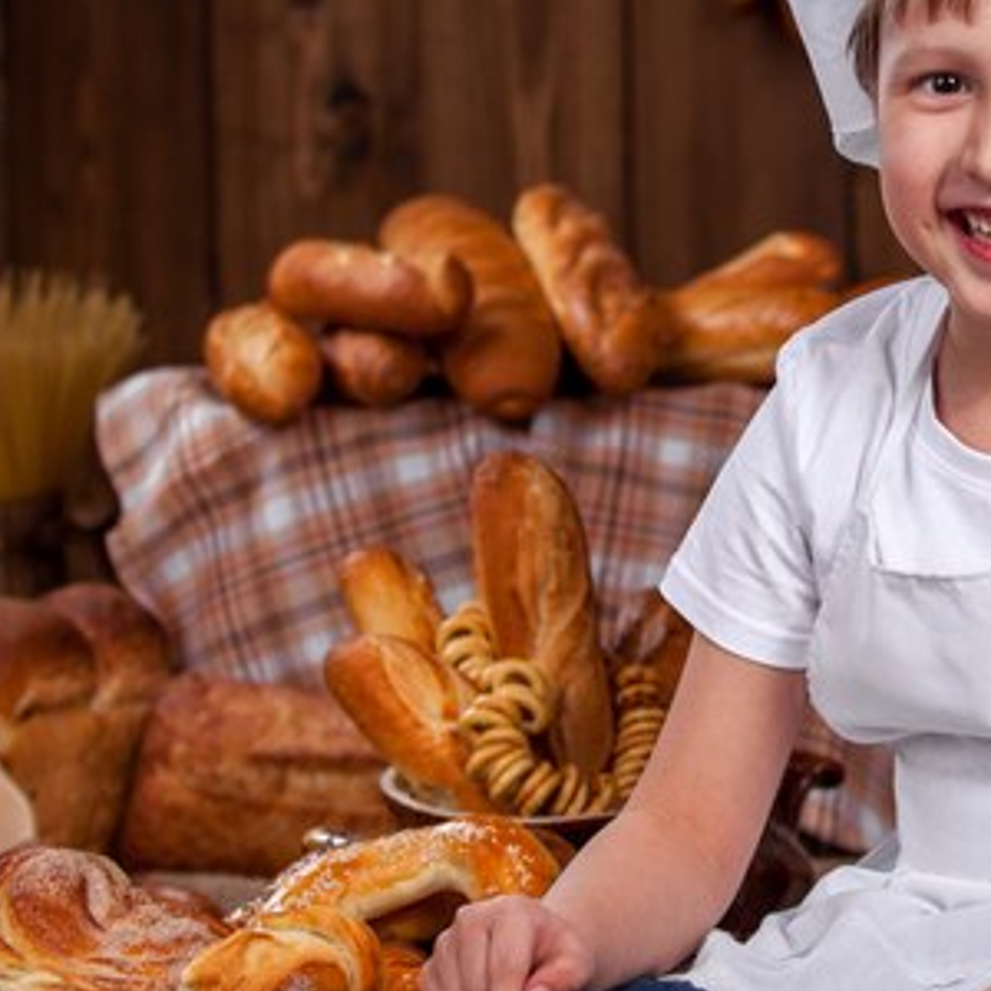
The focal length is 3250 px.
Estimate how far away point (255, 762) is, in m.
2.748
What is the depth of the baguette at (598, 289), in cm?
294.6
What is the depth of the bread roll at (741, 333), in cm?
301.4
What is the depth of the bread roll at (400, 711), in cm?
235.0
